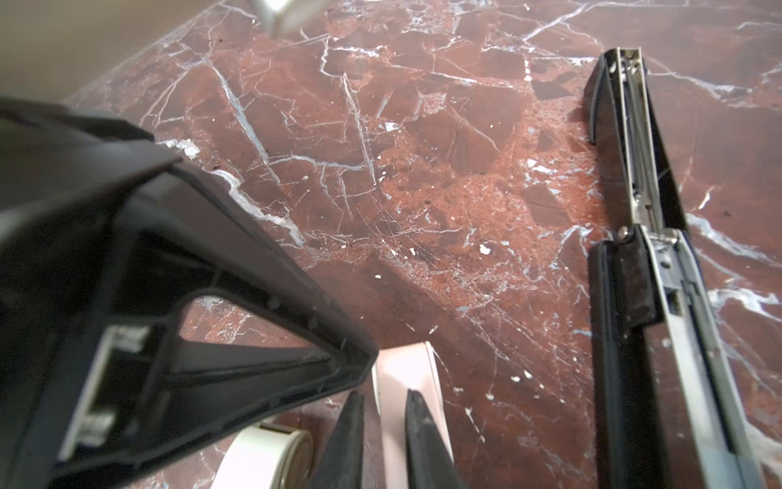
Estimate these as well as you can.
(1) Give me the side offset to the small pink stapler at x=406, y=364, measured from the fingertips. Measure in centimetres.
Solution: Looks like 1.2 centimetres right.
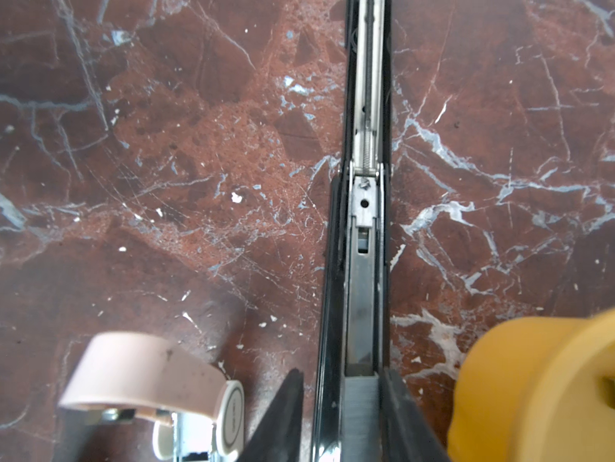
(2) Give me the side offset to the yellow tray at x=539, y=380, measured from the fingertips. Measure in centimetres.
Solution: Looks like 5.5 centimetres right.
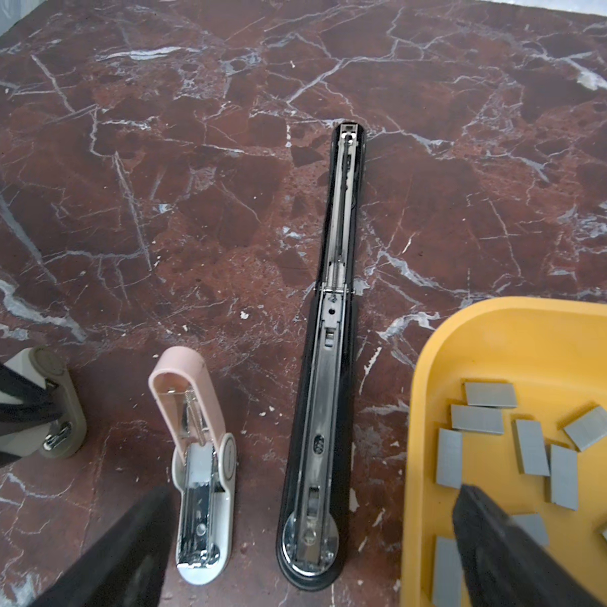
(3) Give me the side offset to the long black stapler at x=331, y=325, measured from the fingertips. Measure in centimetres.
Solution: Looks like 1.4 centimetres right.
